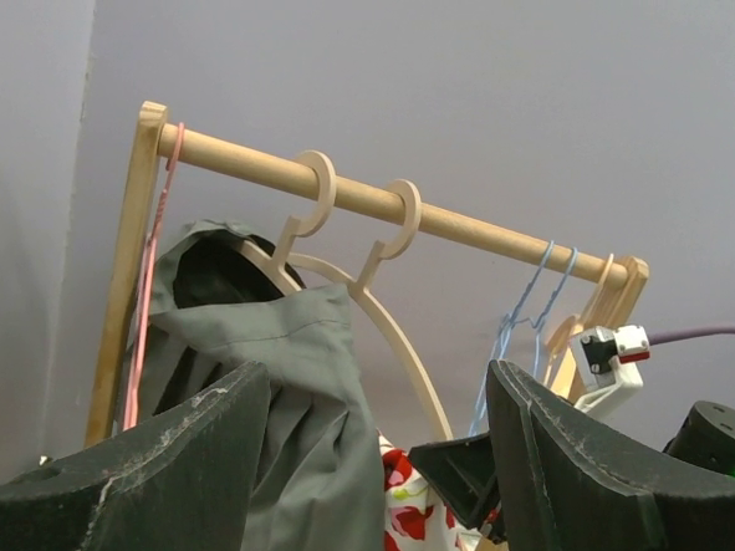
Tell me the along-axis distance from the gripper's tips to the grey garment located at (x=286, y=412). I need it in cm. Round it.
14 cm along the approach axis.
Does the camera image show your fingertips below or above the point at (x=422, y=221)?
In the camera image, the fingertips are below the point at (x=422, y=221).
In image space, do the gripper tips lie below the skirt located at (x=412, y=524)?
No.
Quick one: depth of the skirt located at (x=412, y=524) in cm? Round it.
About 42 cm from the camera.
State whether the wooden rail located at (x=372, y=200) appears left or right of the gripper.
Left!
